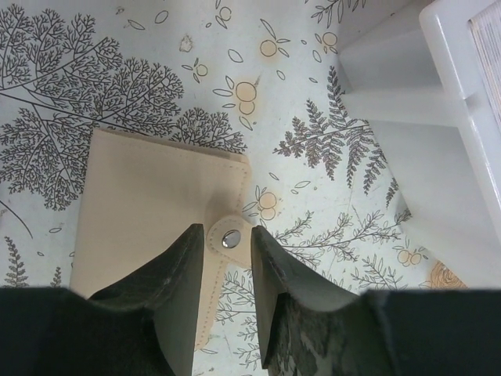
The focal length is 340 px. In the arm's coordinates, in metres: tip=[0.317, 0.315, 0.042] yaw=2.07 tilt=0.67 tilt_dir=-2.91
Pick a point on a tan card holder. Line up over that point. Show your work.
Tan card holder: pixel (163, 186)
Going straight down, the gripper lands at: (220, 221)
Gap right in the picture: about -0.026 m
Gap up in the picture: about 0.017 m
Picture right, in the arm's axes = (cos(yaw), sin(yaw)) = (cos(2.07), sin(2.07)) = (-0.479, 0.878)
Picture up, in the arm's axes = (-sin(yaw), cos(yaw)) = (-0.878, -0.479)
Move = gap right * picture right + gap up * picture up = -0.026 * (-0.479, 0.878) + 0.017 * (-0.878, -0.479) = (-0.002, -0.031) m
Target = tip + move = (0.317, 0.315) + (-0.002, -0.031) = (0.315, 0.284) m
Distance to move = sqrt((-0.002)^2 + (-0.031)^2) = 0.031 m
Already lined up (within 0.02 m)? 0.031 >= 0.02, so no
